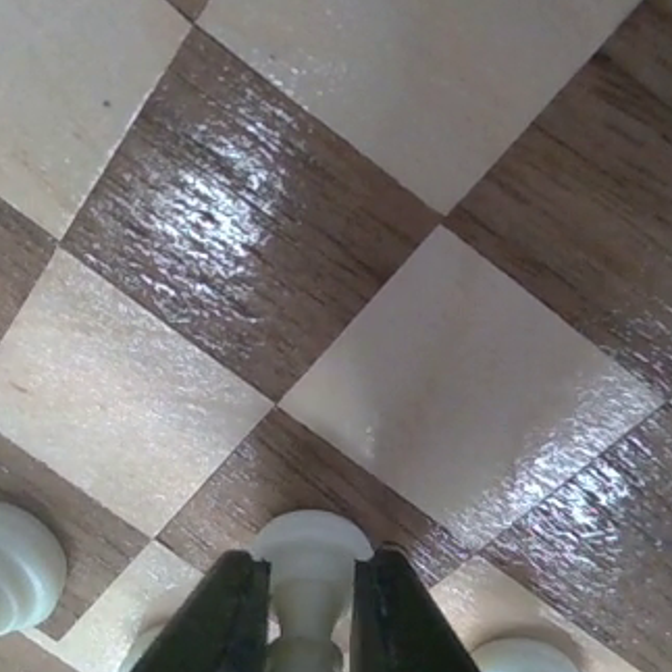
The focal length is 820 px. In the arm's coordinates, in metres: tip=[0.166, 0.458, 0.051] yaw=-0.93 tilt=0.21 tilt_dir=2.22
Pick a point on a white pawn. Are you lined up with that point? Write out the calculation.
White pawn: pixel (308, 585)
Going straight down, the gripper lands at: (317, 595)
Offset right in the image ≈ -0.001 m
Offset up in the image ≈ 0.004 m
Image right, in the arm's axes = (cos(yaw), sin(yaw)) = (cos(-0.93), sin(-0.93)) = (0.598, -0.802)
Image up, in the arm's axes = (-sin(yaw), cos(yaw)) = (0.802, 0.598)
Move = offset right × image right + offset up × image up = -0.001 × (0.598, -0.802) + 0.004 × (0.802, 0.598) = (0.003, 0.003) m
Target = tip + move = (0.166, 0.458) + (0.003, 0.003) = (0.169, 0.461) m
Length of the move = √(0.003² + 0.003²) = 0.004 m
Lined up (within 0.02 m)? 0.004 < 0.02, so yes
